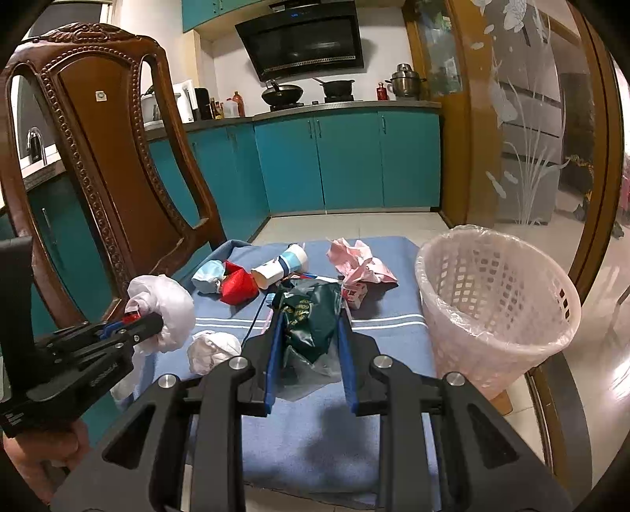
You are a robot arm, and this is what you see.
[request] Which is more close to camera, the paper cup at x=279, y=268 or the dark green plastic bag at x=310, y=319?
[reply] The dark green plastic bag
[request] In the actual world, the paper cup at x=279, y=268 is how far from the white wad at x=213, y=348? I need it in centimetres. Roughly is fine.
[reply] About 16 centimetres
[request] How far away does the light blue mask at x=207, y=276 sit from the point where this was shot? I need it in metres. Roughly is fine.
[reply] About 0.39 metres
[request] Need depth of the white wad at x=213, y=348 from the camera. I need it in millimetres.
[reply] About 255 millimetres
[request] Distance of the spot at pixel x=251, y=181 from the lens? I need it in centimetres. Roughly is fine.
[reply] About 151 centimetres
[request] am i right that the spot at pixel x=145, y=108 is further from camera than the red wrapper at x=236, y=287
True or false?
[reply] True
